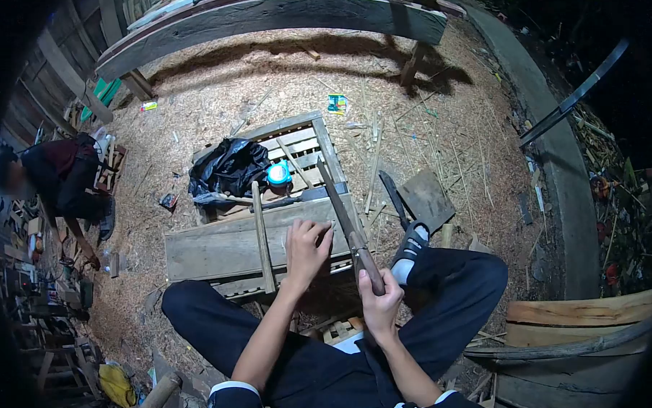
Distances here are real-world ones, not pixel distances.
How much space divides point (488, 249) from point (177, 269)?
1.233 metres

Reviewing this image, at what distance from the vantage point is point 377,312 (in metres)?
0.334

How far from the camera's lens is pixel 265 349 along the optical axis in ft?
1.049

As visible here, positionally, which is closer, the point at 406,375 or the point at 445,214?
the point at 406,375

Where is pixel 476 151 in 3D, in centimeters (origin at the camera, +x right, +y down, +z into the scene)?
(83.7, -30.6, 101.5)

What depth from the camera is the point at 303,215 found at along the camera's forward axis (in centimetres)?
48.9

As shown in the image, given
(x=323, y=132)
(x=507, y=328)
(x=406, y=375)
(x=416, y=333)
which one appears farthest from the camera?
(x=507, y=328)

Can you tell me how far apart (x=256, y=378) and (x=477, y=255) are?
534mm

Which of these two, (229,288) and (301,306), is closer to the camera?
(229,288)

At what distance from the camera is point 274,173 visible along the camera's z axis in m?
0.516

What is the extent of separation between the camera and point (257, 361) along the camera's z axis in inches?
11.99

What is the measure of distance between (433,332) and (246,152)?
0.619 m

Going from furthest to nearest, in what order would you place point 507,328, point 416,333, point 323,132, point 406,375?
point 507,328 → point 323,132 → point 416,333 → point 406,375

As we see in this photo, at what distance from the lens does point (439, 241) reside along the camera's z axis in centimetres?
86.7

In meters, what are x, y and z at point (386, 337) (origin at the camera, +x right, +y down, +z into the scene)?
(0.105, 0.230, 0.327)

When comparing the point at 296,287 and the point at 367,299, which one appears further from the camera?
the point at 296,287

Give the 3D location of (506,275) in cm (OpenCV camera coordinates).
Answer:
(40.7, 15.7, 36.0)

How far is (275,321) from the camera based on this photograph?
1.154ft

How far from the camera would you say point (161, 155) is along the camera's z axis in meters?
0.991

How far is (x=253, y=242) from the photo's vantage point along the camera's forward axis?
1.545ft

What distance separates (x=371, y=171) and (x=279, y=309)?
74.1 cm

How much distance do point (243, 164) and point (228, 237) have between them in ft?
0.613

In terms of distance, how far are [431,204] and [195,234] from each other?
0.885 metres
